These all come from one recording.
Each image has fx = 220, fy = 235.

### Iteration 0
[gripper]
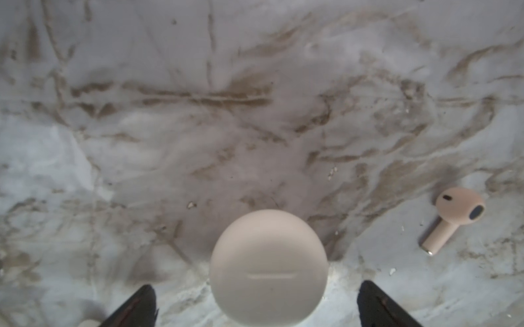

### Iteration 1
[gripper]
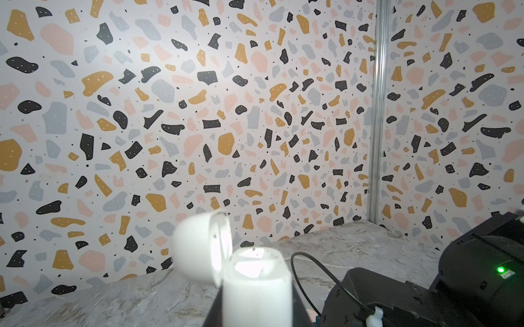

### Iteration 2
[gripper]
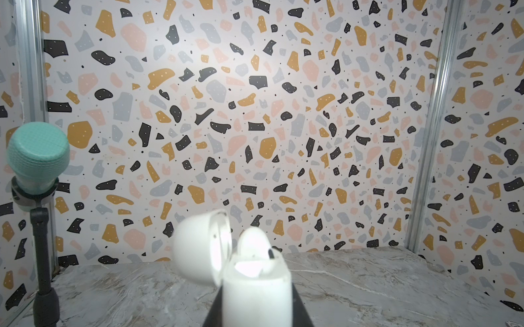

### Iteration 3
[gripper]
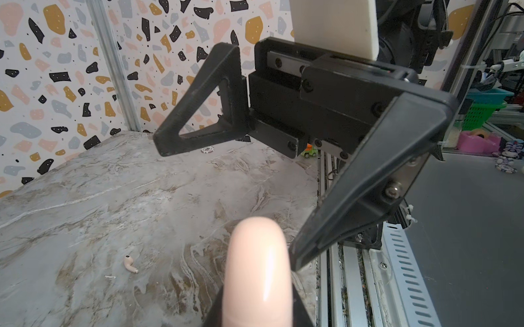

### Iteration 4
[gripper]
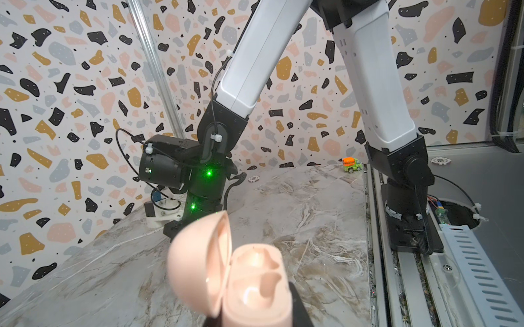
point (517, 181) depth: 0.449 metres
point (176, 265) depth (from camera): 0.065 metres
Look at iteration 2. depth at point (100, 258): 0.603 metres
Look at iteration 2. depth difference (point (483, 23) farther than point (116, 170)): 0.158 metres
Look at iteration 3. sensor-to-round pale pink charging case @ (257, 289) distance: 0.059 metres
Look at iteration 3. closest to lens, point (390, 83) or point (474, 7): point (390, 83)
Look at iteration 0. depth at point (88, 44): 0.084 metres
